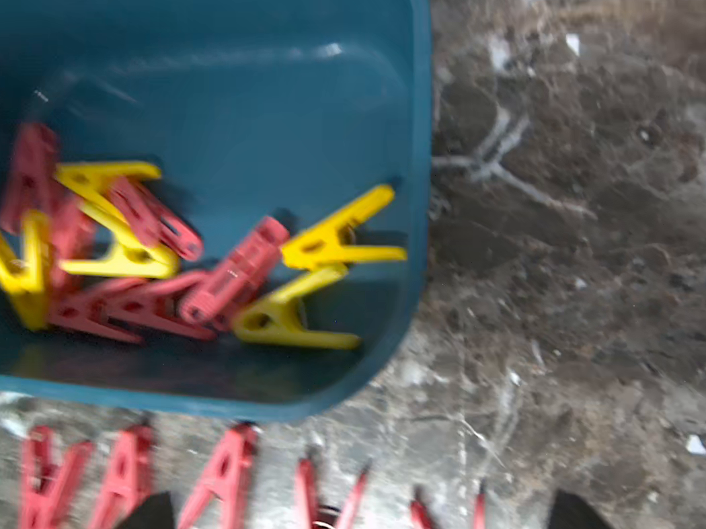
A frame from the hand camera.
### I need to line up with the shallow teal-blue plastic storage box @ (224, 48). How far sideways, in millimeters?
The lateral offset of the shallow teal-blue plastic storage box @ (224, 48) from the gripper fingertips is 70 mm left.

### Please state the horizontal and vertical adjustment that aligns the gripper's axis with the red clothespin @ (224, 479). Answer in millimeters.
To line the gripper up with the red clothespin @ (224, 479) in its own frame, it should move 61 mm left and 87 mm down.

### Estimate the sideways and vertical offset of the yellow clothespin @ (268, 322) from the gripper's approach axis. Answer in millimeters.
The alignment correction needed for the yellow clothespin @ (268, 322) in the gripper's frame is 42 mm left and 31 mm down.

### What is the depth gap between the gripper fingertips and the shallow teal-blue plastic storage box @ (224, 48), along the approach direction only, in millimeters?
The approach depth from the fingertips to the shallow teal-blue plastic storage box @ (224, 48) is about 185 mm.

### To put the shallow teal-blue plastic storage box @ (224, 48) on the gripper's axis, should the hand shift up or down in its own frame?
For pointing at the shallow teal-blue plastic storage box @ (224, 48), the required vertical shift in gripper coordinates is up.

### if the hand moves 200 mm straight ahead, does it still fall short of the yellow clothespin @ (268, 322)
No

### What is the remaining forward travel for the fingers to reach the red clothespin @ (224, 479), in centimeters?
The gripper's remaining advance to be level with the red clothespin @ (224, 479) is 7.6 cm.

